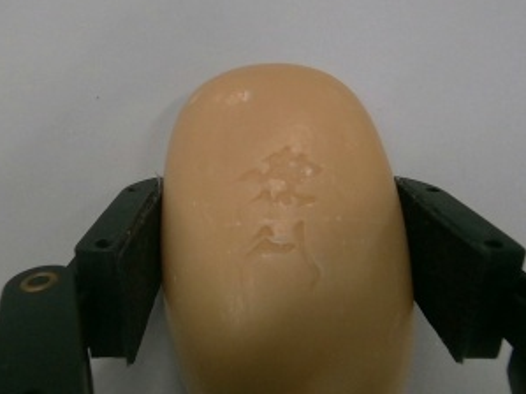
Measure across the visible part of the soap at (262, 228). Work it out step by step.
Real size ~ 5.1 cm
Opposite edges: (162, 228), (403, 228)
Apparent size = 403 - 162 = 241 px
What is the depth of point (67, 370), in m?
0.05
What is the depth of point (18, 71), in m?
0.12
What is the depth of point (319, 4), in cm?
13.3
